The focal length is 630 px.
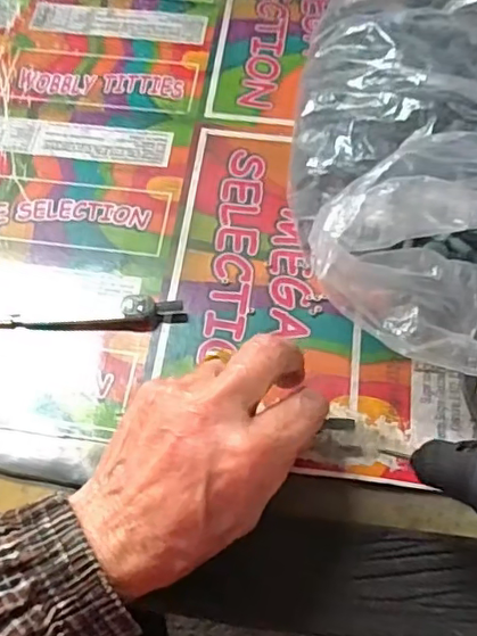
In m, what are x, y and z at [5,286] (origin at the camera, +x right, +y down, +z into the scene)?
(-0.133, -0.016, 0.359)

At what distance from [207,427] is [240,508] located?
3.7 centimetres

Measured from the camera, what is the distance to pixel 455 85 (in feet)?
1.262

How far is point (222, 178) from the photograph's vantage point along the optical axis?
41.1 centimetres

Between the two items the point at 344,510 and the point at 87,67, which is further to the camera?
the point at 87,67

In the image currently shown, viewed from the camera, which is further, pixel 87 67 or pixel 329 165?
pixel 87 67

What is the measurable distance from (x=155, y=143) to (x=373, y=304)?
0.186 m

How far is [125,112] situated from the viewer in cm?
43.8

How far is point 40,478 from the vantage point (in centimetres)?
29.6

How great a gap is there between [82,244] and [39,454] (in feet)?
0.443

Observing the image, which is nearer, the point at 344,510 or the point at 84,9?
the point at 344,510

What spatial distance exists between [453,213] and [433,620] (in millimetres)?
192

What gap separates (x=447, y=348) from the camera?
1.029 feet

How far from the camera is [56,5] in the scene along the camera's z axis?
1.617 feet

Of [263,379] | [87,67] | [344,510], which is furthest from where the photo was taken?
[87,67]

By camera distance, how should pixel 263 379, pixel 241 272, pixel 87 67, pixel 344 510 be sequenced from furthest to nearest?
pixel 87 67, pixel 241 272, pixel 344 510, pixel 263 379

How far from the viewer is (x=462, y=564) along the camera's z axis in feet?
0.919

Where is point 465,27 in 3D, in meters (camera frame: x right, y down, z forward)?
(0.134, -0.169, 0.416)

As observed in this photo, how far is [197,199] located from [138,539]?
22.7 centimetres

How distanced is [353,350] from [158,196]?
0.155 meters

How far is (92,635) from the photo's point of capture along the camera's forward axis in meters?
0.230

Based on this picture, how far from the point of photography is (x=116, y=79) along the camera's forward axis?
0.455 meters

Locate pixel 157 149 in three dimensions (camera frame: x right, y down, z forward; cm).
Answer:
(-5.3, -10.4, 42.2)
